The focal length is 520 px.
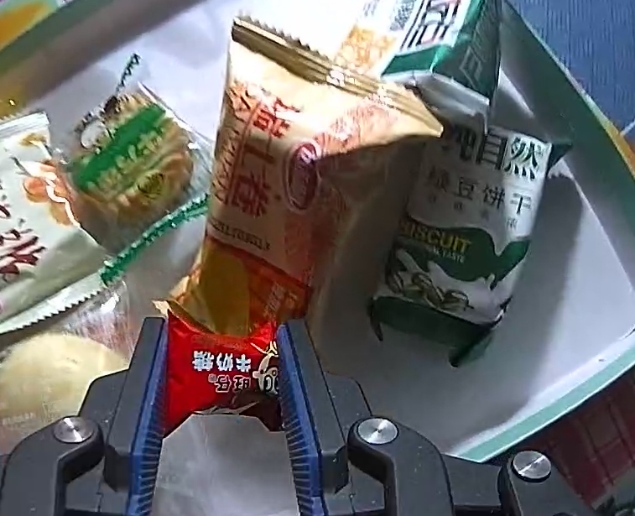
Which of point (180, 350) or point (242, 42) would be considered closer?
point (180, 350)

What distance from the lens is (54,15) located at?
0.635ft

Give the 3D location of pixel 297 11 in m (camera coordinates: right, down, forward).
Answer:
(-0.006, -0.105, 0.203)

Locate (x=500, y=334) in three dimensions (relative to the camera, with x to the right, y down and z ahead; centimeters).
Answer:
(6.3, 2.7, 16.7)

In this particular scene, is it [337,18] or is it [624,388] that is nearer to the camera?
[624,388]

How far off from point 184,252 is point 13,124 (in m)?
0.09

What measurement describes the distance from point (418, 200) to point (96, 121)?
0.12m

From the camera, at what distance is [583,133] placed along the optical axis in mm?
158

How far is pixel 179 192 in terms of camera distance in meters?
0.18

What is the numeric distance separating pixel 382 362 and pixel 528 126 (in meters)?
0.10

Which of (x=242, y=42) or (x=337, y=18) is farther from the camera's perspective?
(x=337, y=18)

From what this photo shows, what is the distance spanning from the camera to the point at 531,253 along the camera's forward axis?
0.17 metres

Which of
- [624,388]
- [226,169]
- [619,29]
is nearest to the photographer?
[226,169]

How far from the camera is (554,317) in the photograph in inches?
6.51

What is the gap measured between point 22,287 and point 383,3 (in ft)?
0.54

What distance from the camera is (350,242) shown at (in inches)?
5.37

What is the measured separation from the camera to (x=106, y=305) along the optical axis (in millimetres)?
177

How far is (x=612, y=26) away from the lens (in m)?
0.18

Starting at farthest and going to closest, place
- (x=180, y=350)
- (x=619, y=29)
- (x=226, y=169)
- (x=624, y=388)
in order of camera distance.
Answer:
(x=619, y=29), (x=624, y=388), (x=226, y=169), (x=180, y=350)

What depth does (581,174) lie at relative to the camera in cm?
16.8

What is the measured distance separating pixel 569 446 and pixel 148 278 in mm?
167

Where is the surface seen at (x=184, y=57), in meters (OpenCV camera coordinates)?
(-0.056, -0.087, 0.207)

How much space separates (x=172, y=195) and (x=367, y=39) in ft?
0.29
